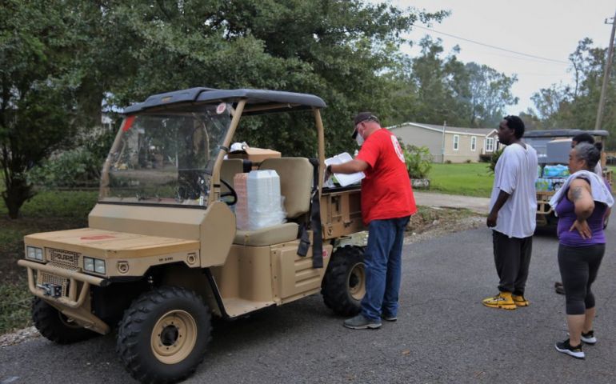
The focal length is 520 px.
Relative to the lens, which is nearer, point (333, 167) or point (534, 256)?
point (333, 167)

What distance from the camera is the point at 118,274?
11.0ft

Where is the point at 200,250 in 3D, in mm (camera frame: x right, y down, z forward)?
(-788, 425, 3785)

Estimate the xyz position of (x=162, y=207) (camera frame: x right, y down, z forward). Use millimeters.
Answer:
(-1167, 125, 4133)

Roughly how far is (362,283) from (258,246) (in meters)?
1.60

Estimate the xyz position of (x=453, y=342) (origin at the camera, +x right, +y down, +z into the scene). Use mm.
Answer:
(1267, 1316, 4512)

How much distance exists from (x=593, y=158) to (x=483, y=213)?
949cm

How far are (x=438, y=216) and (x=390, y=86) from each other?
3.38 meters

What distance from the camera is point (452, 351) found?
431cm

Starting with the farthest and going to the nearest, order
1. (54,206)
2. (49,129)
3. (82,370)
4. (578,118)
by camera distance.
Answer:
(578,118) > (54,206) > (49,129) > (82,370)

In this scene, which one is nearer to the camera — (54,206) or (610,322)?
(610,322)

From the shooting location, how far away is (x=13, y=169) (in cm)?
965

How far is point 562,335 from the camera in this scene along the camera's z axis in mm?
4734

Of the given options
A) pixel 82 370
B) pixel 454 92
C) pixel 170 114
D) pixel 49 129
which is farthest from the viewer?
pixel 454 92

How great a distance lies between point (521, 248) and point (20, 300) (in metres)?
5.92

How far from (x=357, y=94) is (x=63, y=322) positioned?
7.37 m

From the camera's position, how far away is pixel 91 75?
846cm

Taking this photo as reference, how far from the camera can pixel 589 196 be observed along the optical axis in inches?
162

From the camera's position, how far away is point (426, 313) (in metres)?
5.33

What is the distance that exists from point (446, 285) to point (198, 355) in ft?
12.1

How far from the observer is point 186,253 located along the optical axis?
3.70 m

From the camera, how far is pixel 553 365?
4.08 meters

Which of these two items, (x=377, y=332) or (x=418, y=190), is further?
(x=418, y=190)
